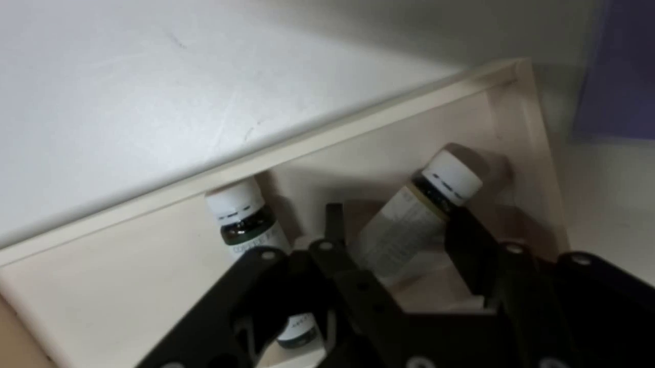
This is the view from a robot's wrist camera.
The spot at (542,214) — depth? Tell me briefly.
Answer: Roughly 15.5 cm.
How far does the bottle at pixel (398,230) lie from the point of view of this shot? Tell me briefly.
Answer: The bottle at pixel (398,230) sits about 15.2 cm away.
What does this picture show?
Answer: It shows a black gripper over a pale tray that holds two white-capped bottles.
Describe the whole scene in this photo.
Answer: A black robotic gripper reaches in from the bottom of the view over a shallow, pale tray. Inside the tray are two dark bottles with white caps and pale labels, one of them close to the gripper's fingers. The tray sits on a light surface, and part of a purple-blue object shows at the upper right.
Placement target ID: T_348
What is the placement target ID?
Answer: The placement target ID is T_348.
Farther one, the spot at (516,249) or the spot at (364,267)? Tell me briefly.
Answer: Looks like the spot at (364,267).
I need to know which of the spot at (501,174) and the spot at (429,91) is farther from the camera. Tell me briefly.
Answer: The spot at (501,174) is the more distant one.
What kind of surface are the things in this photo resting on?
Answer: A pale, smooth tabletop
